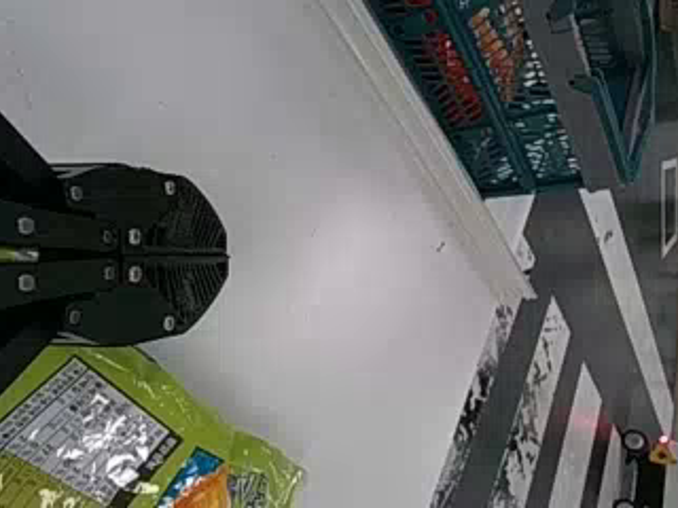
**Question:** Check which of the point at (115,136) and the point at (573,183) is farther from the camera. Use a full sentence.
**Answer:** When the point at (115,136) and the point at (573,183) are compared by camera distance, the farther is the point at (573,183).

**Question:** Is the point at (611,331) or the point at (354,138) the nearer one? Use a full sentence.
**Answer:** Of the point at (611,331) and the point at (354,138), the shallower in depth is the point at (354,138).

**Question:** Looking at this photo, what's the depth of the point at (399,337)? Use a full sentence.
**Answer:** The distance from the camera to the point at (399,337) is 16.3in.

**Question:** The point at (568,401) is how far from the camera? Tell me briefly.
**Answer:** The point at (568,401) is at a depth of 109.2in.

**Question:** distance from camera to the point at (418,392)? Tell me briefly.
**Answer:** The depth of the point at (418,392) is 17.0in.

